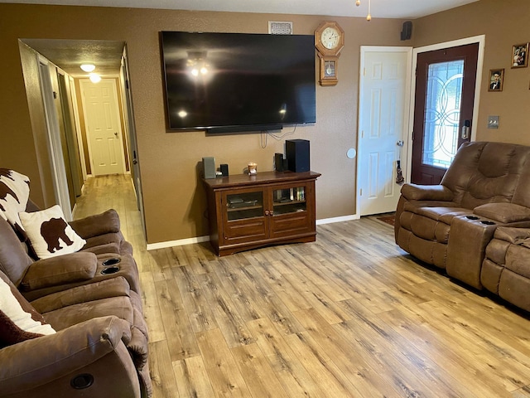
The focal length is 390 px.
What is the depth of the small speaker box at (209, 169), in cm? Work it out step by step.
Endpoints: (207, 156), (210, 178)
Real size ~ 23.5 cm
Size in pixels = sqrt((210 - 207)**2 + (178 - 156)**2) = 22 px
Distance from the camera = focal length * real size / size in pixels = 390 * 23.5 / 22 = 416.6 cm
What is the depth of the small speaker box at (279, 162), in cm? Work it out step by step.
Endpoints: (279, 152), (279, 171)
Real size ~ 21.7 cm
Size in pixels = 171 - 152 = 19 px
Distance from the camera = focal length * real size / size in pixels = 390 * 21.7 / 19 = 445.4 cm
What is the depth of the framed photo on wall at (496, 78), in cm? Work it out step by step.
Endpoints: (497, 68), (495, 91)
Real size ~ 22.2 cm
Size in pixels = sqrt((497 - 495)**2 + (91 - 68)**2) = 23 px
Distance from the camera = focal length * real size / size in pixels = 390 * 22.2 / 23 = 376.4 cm
